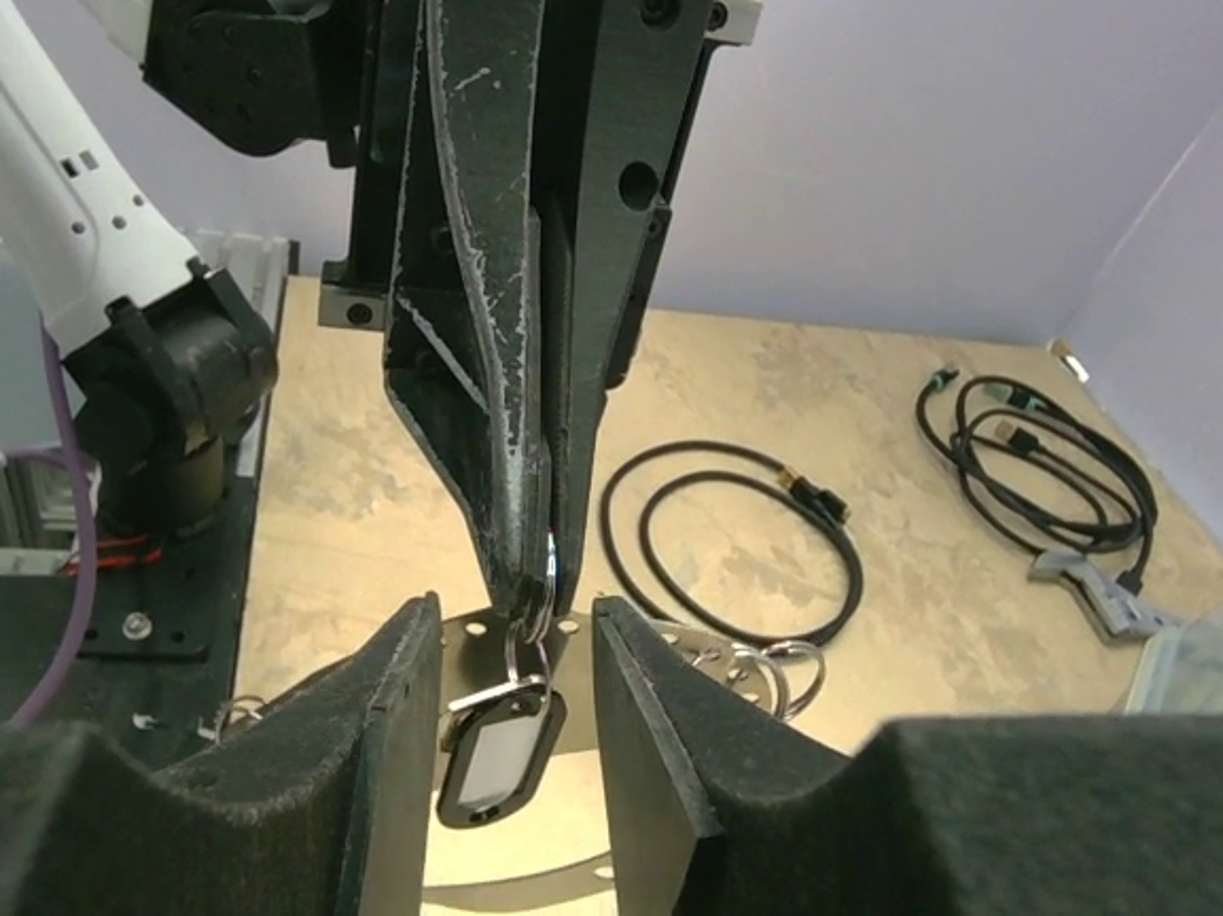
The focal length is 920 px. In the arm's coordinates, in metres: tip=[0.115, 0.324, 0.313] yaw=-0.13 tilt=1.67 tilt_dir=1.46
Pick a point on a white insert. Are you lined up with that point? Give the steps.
White insert: at (501, 751)
Spot straight below the gripper: (488, 681)
Offset right in the image ≈ 0.006 m
Offset up in the image ≈ -0.005 m
Image right, in the arm's axes = (cos(yaw), sin(yaw)) = (cos(-0.13), sin(-0.13)) = (0.992, -0.130)
Image up, in the arm's axes = (-sin(yaw), cos(yaw)) = (0.130, 0.992)
Move = offset right * image right + offset up * image up = 0.006 * (0.992, -0.130) + (-0.005) * (0.130, 0.992) = (0.005, -0.006) m
New position = tip + move = (0.115, 0.324) + (0.005, -0.006) = (0.120, 0.318) m
Distance to move = sqrt(0.005^2 + (-0.006)^2) = 0.008 m
Lined up (within 0.02 m)? 0.008 < 0.02, so yes
